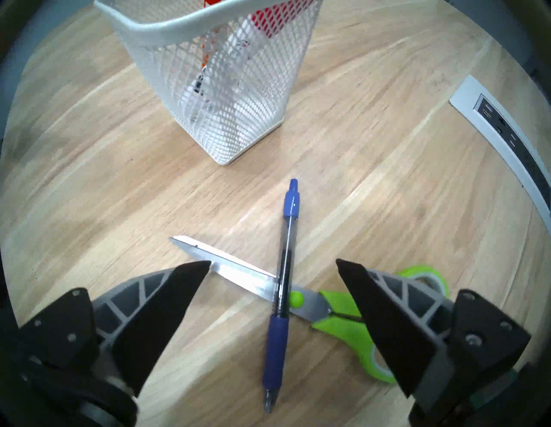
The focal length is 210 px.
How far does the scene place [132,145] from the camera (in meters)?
0.165

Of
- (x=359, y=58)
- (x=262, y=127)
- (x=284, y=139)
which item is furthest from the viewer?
(x=359, y=58)

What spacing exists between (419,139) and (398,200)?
2.83 inches

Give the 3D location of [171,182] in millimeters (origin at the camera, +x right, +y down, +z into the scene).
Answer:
(-77, -19, 155)

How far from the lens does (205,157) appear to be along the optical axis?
0.163 m

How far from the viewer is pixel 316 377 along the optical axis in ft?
0.377

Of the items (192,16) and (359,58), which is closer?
(192,16)

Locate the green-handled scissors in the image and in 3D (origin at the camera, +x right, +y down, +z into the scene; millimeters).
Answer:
(235, 269), at (-24, 39, 131)

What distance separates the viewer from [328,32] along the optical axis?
0.231 m

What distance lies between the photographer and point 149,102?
0.182 metres

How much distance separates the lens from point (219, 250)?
137 millimetres

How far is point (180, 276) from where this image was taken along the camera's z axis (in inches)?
3.53

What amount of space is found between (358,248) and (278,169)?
3.25 inches

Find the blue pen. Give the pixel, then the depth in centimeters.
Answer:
[283,268], 12.6 centimeters

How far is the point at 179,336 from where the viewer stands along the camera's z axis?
120 mm

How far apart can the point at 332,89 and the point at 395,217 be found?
0.133 metres

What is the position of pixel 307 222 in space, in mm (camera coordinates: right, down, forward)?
(25, 11, 148)

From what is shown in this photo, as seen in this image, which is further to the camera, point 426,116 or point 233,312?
point 426,116

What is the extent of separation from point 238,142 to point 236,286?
97mm
